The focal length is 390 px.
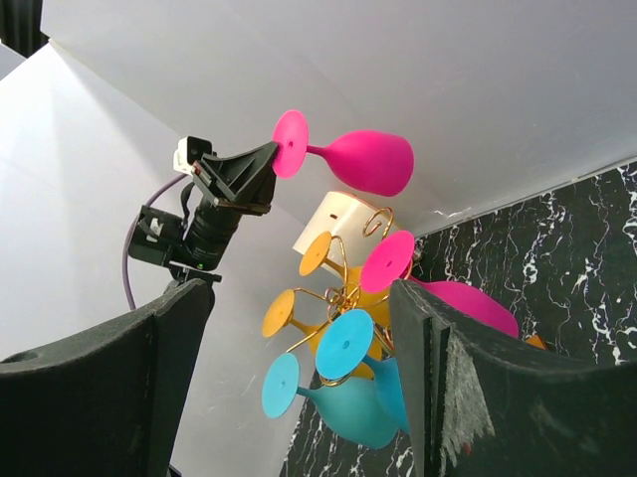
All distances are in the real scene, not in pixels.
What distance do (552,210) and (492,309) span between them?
408 mm

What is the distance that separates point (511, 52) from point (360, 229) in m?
0.413

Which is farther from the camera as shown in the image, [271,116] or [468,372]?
[271,116]

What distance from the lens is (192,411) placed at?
2.812ft

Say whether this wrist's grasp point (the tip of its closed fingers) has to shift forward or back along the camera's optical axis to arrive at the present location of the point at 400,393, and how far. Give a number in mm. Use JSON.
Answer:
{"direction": "forward", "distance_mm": 243}

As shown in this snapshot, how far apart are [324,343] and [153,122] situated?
0.815 metres

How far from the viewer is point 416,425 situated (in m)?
0.113

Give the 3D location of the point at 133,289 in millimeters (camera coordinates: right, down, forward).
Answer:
(-405, 104, 850)

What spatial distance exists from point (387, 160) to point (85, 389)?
437mm

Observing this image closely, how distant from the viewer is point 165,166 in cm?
96.4

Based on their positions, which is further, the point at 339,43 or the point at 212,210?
the point at 339,43

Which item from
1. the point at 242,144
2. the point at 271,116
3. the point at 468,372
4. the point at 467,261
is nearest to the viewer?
the point at 468,372

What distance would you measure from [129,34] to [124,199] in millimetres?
353

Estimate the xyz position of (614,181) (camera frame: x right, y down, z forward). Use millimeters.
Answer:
(492, -102, 644)

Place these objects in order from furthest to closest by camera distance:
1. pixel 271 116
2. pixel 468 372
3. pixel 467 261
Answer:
pixel 271 116
pixel 467 261
pixel 468 372

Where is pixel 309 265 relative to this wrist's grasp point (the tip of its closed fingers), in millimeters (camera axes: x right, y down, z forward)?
(-6, 17, 406)

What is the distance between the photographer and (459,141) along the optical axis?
2.515 ft

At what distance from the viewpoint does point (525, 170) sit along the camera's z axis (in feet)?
2.508

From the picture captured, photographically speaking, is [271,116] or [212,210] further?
[271,116]

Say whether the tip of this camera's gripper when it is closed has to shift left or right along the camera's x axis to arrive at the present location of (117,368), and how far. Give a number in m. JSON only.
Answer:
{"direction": "left", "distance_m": 0.032}

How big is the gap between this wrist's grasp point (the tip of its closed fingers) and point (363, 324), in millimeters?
238

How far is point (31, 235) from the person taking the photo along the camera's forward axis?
30.25 inches

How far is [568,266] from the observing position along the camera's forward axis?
62.3 centimetres

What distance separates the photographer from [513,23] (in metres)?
0.573

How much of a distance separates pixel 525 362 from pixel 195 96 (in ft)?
3.169

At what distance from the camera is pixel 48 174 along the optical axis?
0.811 meters

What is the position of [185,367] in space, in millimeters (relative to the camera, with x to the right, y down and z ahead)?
(-41, 39, 121)
